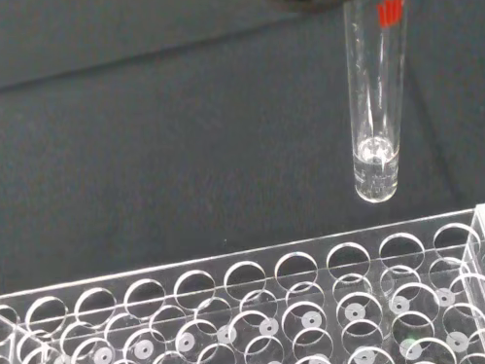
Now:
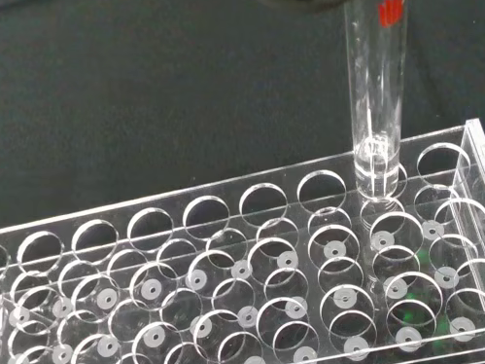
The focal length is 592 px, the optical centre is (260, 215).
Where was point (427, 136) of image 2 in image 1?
[442, 216]
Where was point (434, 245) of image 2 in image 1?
[447, 313]
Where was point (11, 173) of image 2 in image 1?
[58, 230]
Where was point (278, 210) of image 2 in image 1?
[306, 274]
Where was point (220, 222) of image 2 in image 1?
[254, 283]
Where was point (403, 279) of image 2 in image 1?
[419, 344]
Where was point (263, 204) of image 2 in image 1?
[290, 267]
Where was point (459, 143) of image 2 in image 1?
[469, 224]
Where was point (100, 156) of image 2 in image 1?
[141, 216]
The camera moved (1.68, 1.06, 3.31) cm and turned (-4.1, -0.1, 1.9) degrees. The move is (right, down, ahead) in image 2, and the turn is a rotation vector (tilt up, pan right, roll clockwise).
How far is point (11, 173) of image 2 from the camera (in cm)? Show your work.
Match in image 1: (58, 230)
Lens distortion: small
With the camera's turn undone = (58, 230) rotated by (4.1, 0.1, -1.9) degrees = (59, 194)
Disparity in x = 59 - 11 = 48 px
Pixels from centre = 59 - 260 = -201 px
Depth = (focal length * move right - pixels from centre * move ahead) / disparity = (592 * 1.68 - (-201) * 3.31) / 48 = (994.56 - (-665.31)) / 48 = 1659.87 / 48 = 34.6 cm
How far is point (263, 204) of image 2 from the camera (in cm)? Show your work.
Match in image 1: (290, 267)
Lens distortion: small
With the camera's turn undone = (290, 267) rotated by (4.1, 0.1, -1.9) degrees = (292, 223)
Disparity in x = 292 - 263 = 29 px
Pixels from centre = 292 - 260 = 32 px
Depth = (focal length * move right - pixels from centre * move ahead) / disparity = (592 * 1.68 - 32 * 3.31) / 29 = (994.56 - 105.92) / 29 = 888.64 / 29 = 30.6 cm
